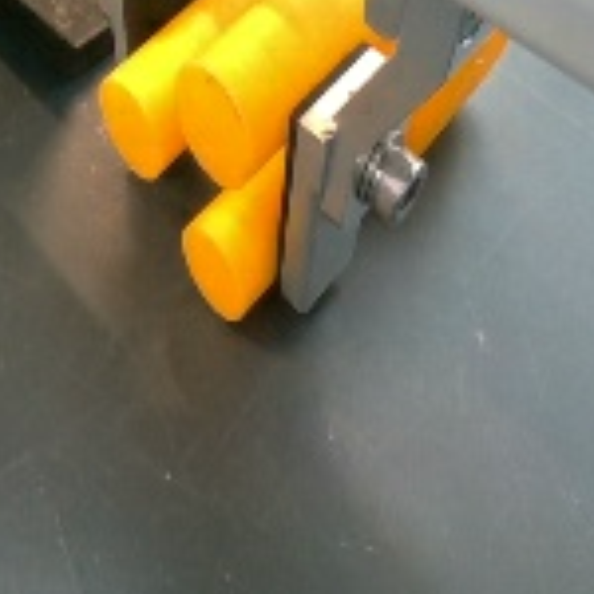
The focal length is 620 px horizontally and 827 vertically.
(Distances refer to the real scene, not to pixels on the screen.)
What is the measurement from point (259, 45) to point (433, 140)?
7.6cm

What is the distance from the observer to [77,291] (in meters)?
0.14

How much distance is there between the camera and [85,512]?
0.11 meters

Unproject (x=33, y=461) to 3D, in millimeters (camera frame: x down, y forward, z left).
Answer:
(25, 116, 52)

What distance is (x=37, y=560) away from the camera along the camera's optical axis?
4.25 inches

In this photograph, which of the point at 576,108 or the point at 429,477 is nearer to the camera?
the point at 429,477

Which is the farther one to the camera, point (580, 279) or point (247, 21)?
point (580, 279)

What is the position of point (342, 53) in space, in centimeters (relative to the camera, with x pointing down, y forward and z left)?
(-3.8, 13.2, -0.9)

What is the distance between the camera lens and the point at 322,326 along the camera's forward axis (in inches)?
5.73

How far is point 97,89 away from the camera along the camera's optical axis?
0.17 meters

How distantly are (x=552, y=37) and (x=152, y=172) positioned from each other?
9.7 centimetres

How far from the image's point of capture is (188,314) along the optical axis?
140 millimetres

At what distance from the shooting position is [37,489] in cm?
11.4

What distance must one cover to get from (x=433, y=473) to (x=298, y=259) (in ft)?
0.14

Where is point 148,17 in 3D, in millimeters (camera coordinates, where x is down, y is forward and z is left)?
(-51, 147, 36)

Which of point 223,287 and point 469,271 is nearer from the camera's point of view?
point 223,287

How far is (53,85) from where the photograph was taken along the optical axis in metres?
0.17

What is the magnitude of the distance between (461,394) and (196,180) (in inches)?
2.96

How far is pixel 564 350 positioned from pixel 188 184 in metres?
0.10

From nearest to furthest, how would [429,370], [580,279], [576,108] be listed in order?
[429,370], [580,279], [576,108]

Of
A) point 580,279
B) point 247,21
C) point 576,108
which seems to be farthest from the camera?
point 576,108

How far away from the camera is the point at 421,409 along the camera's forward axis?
140 millimetres
